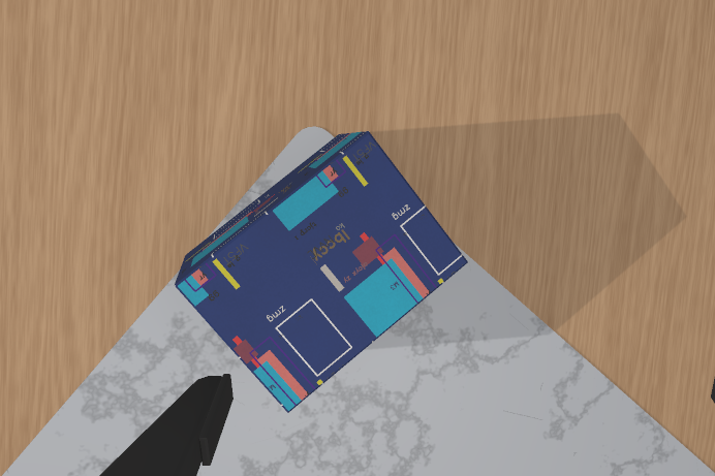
the box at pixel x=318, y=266 left-right relation to gripper = Left.
closest to fingertips between the spot at pixel x=437, y=303 and the spot at pixel x=253, y=367 = The spot at pixel x=253, y=367.
approach-axis distance from the jaw tips to the box = 160 millimetres.
gripper tip distance to the spot at pixel x=393, y=320 = 181 millimetres.
